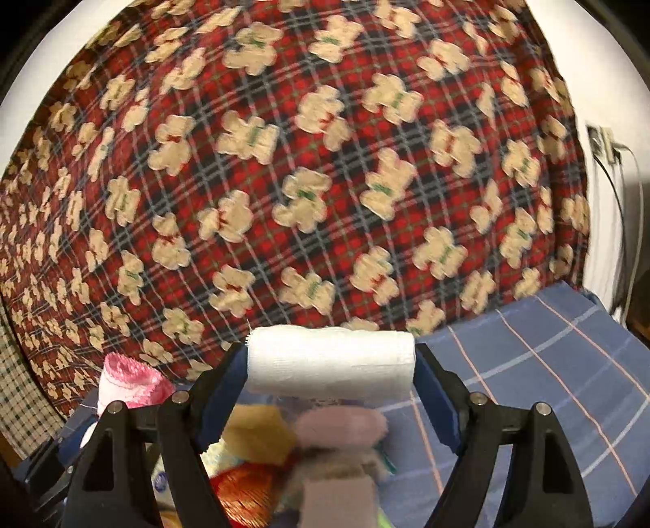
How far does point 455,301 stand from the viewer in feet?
1.114

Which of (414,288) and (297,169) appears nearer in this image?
(297,169)

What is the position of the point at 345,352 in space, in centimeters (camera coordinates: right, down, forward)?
(0.8, 3.1, 10.4)

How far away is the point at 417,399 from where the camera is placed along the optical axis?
0.257 m

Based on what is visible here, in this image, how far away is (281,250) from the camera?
0.301 meters

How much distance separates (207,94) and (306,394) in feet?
1.035

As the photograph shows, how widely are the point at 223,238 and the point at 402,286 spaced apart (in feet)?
0.797

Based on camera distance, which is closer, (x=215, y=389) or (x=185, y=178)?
(x=215, y=389)

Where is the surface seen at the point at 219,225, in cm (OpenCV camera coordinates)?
(-13.2, -6.6, 27.9)

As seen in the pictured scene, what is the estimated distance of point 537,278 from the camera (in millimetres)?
326

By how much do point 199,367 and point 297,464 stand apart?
10.55 inches

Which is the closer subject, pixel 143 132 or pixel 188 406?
pixel 188 406

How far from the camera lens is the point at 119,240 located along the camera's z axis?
10.36 inches

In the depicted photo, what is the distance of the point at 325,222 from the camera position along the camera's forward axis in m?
0.296

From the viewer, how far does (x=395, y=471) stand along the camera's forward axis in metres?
0.180

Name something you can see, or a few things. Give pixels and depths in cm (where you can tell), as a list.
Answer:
- blue checked bed sheet (548, 365)
- white gauze roll (331, 363): 10.3 cm

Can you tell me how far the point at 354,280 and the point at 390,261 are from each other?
54mm

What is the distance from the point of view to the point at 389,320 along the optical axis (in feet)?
1.157
